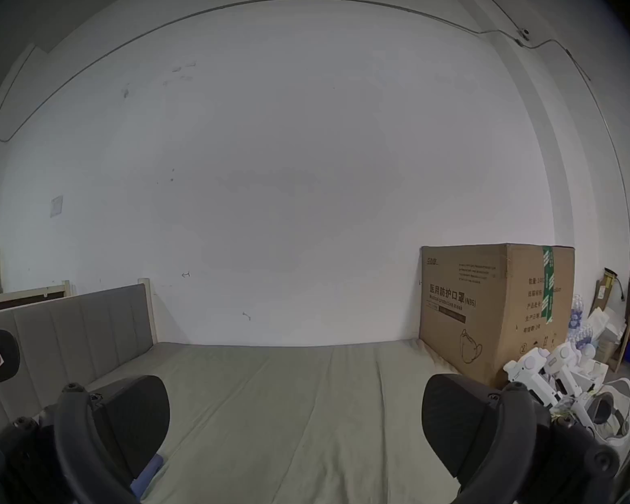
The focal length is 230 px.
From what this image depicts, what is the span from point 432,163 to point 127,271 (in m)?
1.902

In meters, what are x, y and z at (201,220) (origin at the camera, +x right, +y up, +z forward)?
(-0.595, 0.174, 1.108)

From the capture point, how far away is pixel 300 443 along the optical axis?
16.89 inches

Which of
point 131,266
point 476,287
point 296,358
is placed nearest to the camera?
point 476,287

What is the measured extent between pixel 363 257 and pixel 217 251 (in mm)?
743

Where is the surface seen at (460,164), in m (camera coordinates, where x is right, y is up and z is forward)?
(0.870, 0.530, 1.143)

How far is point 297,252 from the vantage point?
1.126m

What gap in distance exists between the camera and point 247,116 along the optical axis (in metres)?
1.129

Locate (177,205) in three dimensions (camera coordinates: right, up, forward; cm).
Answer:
(-75.3, 27.4, 110.2)

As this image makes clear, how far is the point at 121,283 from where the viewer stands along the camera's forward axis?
1069 millimetres

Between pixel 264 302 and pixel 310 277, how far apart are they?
264 millimetres

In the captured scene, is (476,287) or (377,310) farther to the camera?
(377,310)

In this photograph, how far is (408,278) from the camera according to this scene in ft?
3.765

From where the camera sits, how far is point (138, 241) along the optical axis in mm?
1083

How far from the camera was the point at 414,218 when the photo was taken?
114.6 centimetres

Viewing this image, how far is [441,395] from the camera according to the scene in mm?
71

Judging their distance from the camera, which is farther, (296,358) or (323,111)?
(323,111)

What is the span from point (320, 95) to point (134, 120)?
4.170 ft

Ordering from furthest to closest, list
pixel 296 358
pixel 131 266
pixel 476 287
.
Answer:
pixel 131 266 > pixel 296 358 > pixel 476 287

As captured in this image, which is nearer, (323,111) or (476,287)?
(476,287)

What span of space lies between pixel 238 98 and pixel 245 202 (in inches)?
26.83

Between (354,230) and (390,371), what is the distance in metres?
0.674

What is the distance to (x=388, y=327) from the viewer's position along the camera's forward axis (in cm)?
113.9
